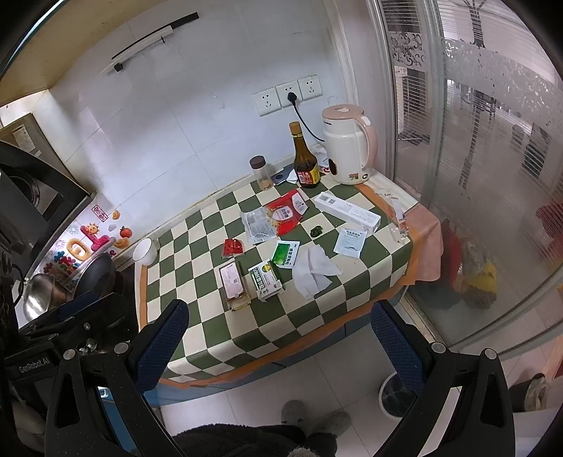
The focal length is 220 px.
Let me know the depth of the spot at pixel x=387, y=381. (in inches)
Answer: 27.0 in.
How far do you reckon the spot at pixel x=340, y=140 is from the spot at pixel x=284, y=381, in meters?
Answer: 1.168 m.
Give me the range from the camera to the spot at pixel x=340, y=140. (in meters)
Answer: 0.574 m.
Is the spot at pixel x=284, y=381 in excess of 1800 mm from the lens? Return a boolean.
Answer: False
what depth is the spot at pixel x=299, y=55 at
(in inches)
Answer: 22.3 in.
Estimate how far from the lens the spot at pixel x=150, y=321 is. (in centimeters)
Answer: 58.2 cm.
